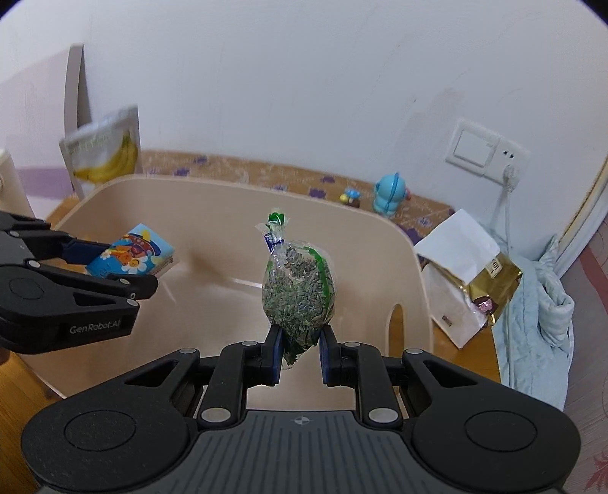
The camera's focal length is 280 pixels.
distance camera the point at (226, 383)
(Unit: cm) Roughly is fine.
7 cm
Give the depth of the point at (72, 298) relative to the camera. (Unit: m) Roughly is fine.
0.10 m
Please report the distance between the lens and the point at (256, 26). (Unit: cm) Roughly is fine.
33 cm
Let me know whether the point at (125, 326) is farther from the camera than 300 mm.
no
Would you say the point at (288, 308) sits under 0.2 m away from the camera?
yes
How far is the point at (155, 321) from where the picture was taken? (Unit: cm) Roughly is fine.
26 cm
